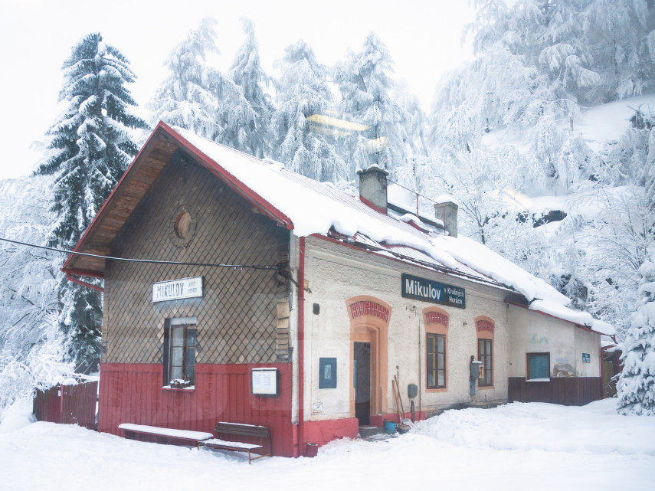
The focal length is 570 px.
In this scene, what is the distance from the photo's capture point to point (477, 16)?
15.6m

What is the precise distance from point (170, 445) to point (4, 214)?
14.1 meters

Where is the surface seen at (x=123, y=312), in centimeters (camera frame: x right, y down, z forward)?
(-447, 146, 1241)

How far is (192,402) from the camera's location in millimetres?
10575

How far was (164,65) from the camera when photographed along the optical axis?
27.4 meters

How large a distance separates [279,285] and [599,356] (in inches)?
498

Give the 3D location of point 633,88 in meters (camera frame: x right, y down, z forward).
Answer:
(5.67, -2.91, 10.72)

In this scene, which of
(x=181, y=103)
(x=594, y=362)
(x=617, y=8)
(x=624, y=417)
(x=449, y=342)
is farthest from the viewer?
(x=181, y=103)

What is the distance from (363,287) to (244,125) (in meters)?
19.3

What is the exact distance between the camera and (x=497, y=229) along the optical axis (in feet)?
84.7

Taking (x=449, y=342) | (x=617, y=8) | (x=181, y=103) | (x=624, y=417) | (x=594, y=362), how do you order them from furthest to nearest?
(x=181, y=103) → (x=594, y=362) → (x=449, y=342) → (x=624, y=417) → (x=617, y=8)

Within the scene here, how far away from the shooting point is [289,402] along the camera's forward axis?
9115 mm

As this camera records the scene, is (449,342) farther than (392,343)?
Yes

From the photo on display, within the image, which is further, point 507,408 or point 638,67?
point 507,408

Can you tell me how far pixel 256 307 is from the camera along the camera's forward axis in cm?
979

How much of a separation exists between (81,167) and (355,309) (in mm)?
11310

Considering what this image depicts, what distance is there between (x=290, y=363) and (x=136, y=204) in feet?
18.1

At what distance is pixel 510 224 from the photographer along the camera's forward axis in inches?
1008

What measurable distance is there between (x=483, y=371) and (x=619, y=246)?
8264 mm

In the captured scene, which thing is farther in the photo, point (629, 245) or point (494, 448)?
point (629, 245)

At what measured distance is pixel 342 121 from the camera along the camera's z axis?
29.9m

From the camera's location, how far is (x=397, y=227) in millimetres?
14689

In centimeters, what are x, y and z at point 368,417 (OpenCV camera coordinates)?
(84, 356, 1189)
